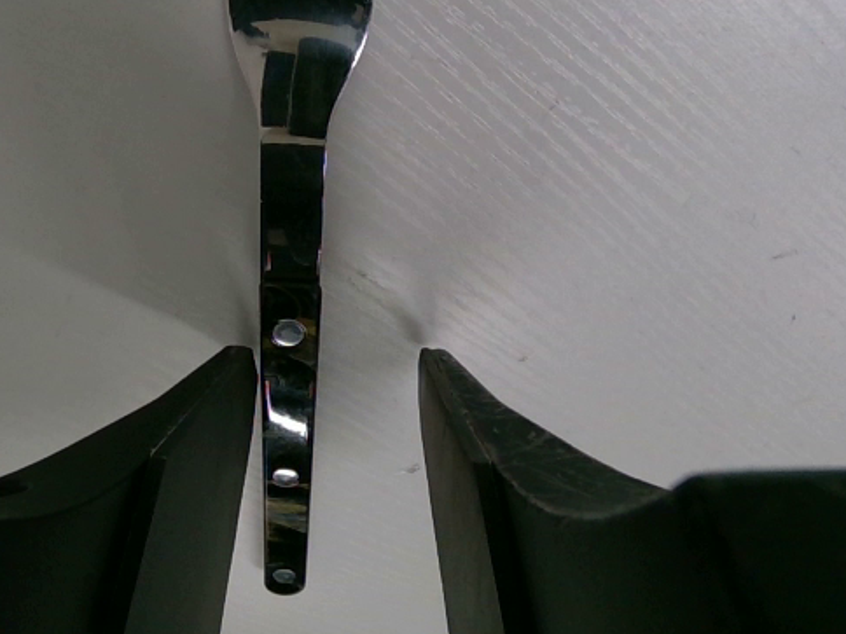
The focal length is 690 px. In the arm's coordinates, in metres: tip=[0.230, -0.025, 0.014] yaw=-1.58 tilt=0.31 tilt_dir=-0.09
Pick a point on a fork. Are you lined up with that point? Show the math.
Fork: pixel (296, 119)
Spot straight below the gripper: (333, 338)
Gap right in the picture ≈ -0.005 m
Gap up in the picture ≈ 0.054 m
Picture right, in the arm's axes = (cos(yaw), sin(yaw)) = (cos(-1.58), sin(-1.58)) = (-0.009, -1.000)
Picture up, in the arm's axes = (-sin(yaw), cos(yaw)) = (1.000, -0.009)
Move = gap right × picture right + gap up × picture up = -0.005 × (-0.009, -1.000) + 0.054 × (1.000, -0.009) = (0.054, 0.005) m
New position = tip + move = (0.230, -0.025) + (0.054, 0.005) = (0.284, -0.020) m
Length of the move = √(0.054² + 0.005²) = 0.054 m
Lined up (within 0.02 m)? 0.054 ≥ 0.02, so no
